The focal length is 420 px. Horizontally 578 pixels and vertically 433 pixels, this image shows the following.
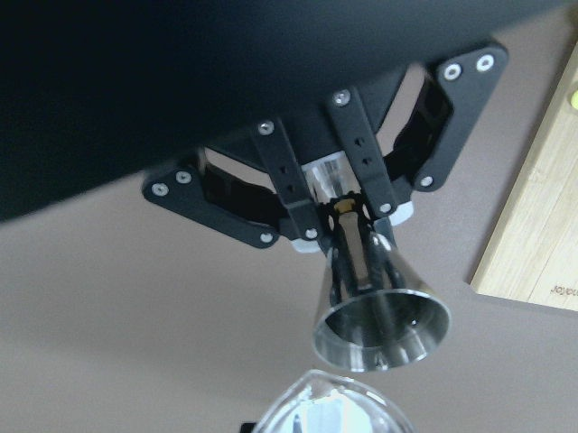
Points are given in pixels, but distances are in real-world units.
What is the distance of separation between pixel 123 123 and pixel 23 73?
1.7 cm

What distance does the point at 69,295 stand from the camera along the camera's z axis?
466 millimetres

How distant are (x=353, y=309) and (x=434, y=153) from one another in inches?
2.68

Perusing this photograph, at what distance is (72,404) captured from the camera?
1.728ft

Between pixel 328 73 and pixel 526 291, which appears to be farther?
pixel 526 291

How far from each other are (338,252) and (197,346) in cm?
38.8

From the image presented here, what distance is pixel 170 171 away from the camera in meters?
0.154

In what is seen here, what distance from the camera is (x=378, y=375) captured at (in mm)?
534

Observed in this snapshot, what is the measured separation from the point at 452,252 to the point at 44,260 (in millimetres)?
447

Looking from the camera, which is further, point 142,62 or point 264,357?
point 264,357

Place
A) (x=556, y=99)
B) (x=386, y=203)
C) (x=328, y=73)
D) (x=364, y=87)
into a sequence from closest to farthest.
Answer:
(x=328, y=73), (x=364, y=87), (x=386, y=203), (x=556, y=99)

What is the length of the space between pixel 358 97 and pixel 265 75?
0.282 ft

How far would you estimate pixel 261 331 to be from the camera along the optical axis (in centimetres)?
49.8

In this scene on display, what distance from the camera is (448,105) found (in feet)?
0.477

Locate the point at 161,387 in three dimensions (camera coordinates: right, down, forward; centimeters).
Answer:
(-16.1, 21.6, 52.3)

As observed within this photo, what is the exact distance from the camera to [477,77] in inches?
5.38

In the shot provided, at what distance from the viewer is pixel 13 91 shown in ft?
0.223

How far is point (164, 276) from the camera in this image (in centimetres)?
46.3

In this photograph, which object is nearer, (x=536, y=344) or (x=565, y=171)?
(x=565, y=171)

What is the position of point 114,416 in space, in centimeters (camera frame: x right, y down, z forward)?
(-22.7, 26.0, 53.7)

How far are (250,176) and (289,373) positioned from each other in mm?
263

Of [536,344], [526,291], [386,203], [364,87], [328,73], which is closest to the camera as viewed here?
[328,73]

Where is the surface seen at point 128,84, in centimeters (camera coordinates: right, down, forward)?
(-2.6, -2.1, 6.7)
